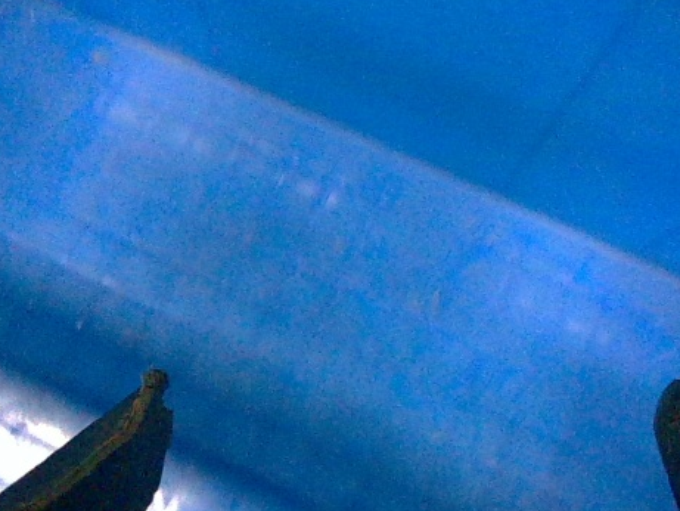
sensor-to-spot at (95, 188) distance (centimetres)	27.7
sensor-to-spot at (406, 455) distance (centimetres)	24.3
sensor-to-spot at (130, 415) distance (centimetres)	8.8
sensor-to-spot at (409, 417) distance (centimetres)	24.9
sensor-to-spot at (531, 179) distance (centimetres)	25.0
